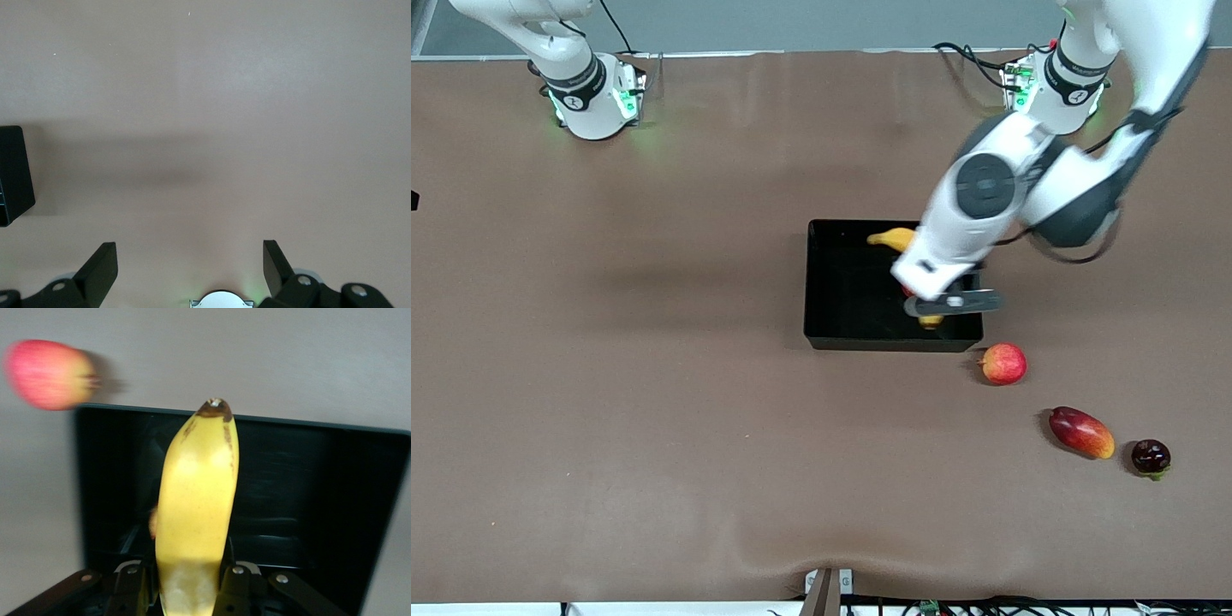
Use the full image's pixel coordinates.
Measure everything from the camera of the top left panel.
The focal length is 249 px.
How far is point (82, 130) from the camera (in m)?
0.641
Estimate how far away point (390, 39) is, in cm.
55.2
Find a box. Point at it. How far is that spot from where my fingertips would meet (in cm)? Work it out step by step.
Where the fingertips would meet: at (190, 245), depth ~ 16.4 cm
Box: at (13, 173), depth ~ 60.4 cm
Ahead = object depth - fingertip depth = 60.4 - 16.4 = 44.0 cm
Right of the fingertips ~ -46.6 cm
Down from the fingertips ~ -1.4 cm
Total distance = sqrt(ahead**2 + right**2 + down**2) = sqrt(44.0**2 + (-46.6)**2 + (-1.4)**2) = 64.1 cm
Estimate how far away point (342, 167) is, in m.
0.625
